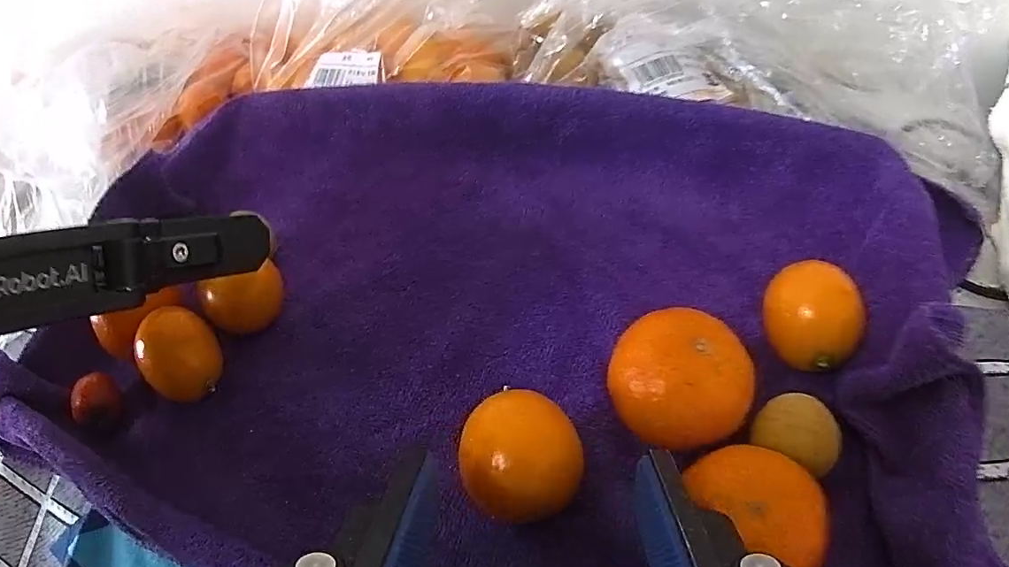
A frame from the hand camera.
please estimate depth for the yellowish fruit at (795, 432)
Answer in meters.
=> Close to 0.127 m.
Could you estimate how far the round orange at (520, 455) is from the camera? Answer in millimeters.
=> That's 122 mm.
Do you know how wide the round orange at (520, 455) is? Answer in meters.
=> About 0.030 m, judging by the image.
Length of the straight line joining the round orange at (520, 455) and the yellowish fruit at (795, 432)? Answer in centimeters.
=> Around 7.0 cm.
